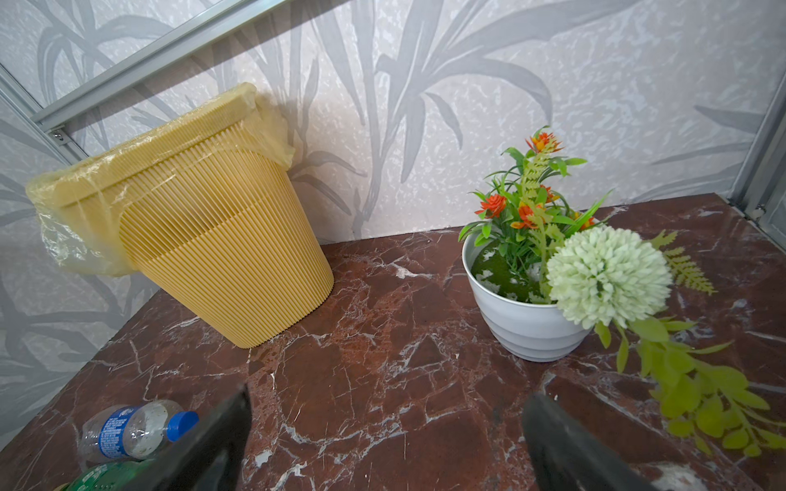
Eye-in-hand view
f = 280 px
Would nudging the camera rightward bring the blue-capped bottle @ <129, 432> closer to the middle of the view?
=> no
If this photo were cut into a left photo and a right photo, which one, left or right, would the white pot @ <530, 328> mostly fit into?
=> right
